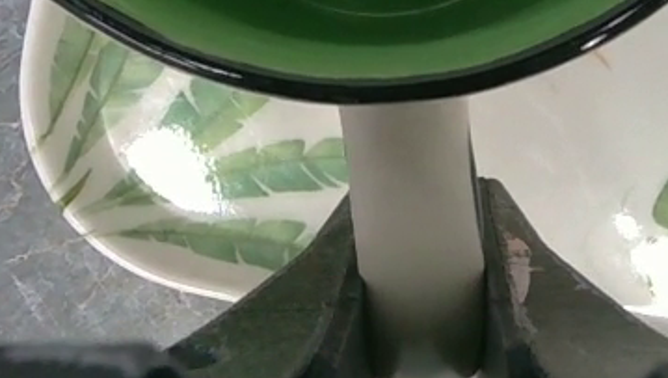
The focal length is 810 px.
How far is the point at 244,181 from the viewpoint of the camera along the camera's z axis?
0.19 m

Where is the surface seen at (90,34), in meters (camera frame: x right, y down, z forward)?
(-0.054, -0.035, 0.185)

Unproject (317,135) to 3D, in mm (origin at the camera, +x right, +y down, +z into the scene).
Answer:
(-3, -13, 191)

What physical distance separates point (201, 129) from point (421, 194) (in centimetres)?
9.8

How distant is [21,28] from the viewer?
0.634ft

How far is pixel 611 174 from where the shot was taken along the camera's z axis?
0.625 feet

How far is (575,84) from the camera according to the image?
0.19m

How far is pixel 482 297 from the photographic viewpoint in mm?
102

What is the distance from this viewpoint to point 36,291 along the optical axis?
204 mm

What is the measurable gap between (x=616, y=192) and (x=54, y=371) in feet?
0.57

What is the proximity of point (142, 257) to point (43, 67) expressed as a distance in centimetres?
4.5

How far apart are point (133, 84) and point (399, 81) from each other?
4.88 inches

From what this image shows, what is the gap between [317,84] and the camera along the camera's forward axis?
0.08m

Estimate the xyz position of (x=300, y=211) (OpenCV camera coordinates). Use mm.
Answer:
(-7, 5, 195)

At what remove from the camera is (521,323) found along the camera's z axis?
8.3cm

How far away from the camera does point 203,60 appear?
3.11 inches

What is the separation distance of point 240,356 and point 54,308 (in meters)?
0.14
